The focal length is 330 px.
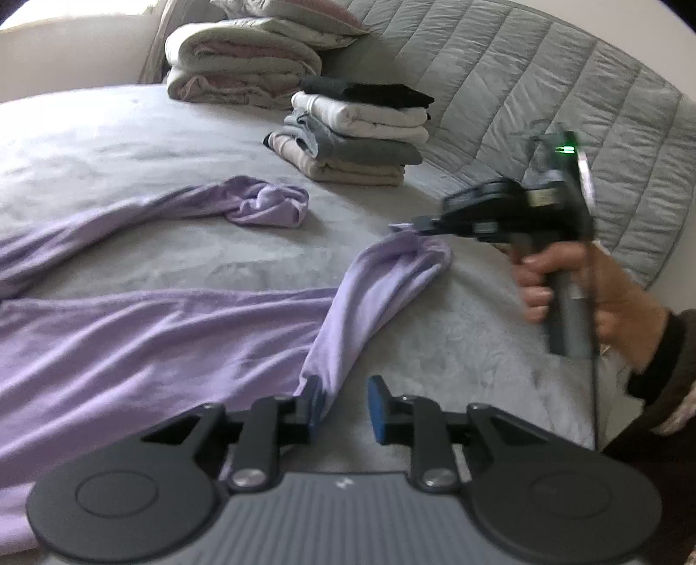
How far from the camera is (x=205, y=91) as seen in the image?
0.742 metres

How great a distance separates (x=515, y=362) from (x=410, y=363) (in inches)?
4.42

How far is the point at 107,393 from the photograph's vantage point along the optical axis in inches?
4.77

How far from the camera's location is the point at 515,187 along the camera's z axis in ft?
0.693

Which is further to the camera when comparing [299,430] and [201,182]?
[201,182]

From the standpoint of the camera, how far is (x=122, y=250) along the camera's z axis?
19.9 centimetres

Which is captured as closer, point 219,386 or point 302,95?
point 219,386

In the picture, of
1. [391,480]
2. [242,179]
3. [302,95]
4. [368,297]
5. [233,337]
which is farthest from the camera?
[302,95]

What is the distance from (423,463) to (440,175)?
2.427 feet

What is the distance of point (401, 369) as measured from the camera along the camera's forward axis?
20.4 centimetres

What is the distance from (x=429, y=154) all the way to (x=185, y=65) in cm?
75.1

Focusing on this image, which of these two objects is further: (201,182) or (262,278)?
(201,182)

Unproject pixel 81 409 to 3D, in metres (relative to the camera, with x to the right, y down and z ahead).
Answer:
(-0.121, 0.048, 0.108)

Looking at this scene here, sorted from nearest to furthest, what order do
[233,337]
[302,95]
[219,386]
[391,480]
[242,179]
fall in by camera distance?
[391,480] < [219,386] < [233,337] < [242,179] < [302,95]

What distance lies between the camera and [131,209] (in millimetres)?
216

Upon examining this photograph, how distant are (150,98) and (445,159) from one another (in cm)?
86.8

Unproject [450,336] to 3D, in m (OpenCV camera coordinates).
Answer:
(0.085, 0.024, 0.250)

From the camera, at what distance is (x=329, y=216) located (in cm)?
35.7

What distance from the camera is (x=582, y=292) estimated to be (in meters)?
0.196

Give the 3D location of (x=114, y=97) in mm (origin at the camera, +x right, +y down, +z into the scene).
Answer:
(-705, -641, 655)

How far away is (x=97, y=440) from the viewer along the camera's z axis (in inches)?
4.06

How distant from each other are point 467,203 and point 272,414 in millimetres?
228

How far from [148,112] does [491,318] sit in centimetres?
78.4
